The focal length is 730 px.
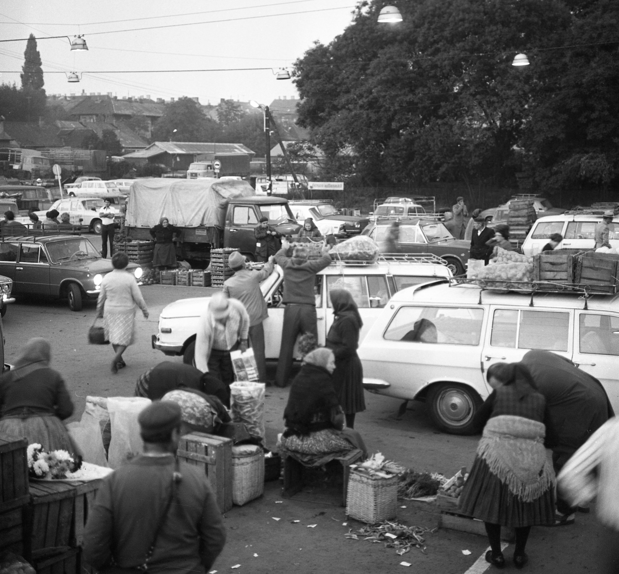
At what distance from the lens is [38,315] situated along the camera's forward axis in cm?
1580

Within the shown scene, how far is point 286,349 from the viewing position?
375 inches

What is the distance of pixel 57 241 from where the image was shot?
16.6 meters

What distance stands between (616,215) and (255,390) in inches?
648

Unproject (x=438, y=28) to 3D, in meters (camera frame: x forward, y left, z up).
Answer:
(38.56, -6.86, 13.71)

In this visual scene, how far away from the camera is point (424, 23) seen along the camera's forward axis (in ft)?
127

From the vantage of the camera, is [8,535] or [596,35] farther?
[596,35]

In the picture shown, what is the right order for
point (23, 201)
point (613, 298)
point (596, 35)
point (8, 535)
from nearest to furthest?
1. point (8, 535)
2. point (613, 298)
3. point (596, 35)
4. point (23, 201)

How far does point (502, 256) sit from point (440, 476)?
309 cm

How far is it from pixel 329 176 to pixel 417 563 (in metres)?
43.7

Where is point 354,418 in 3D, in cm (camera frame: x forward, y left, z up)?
(858, -53, -155)

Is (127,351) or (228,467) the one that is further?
(127,351)

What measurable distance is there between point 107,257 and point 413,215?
13308mm

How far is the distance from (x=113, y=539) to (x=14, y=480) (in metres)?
1.63

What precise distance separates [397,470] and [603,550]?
97.1 inches

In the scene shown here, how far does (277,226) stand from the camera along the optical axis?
22.5 metres

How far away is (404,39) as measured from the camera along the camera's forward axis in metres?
40.1

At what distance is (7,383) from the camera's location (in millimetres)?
5438

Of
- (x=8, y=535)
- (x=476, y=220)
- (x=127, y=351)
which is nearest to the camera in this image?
(x=8, y=535)

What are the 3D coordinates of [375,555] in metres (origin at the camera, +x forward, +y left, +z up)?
(5.48, -0.50, -2.03)

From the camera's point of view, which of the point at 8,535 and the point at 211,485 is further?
the point at 211,485

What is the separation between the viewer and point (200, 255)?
22078 mm

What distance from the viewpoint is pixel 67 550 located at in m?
4.77
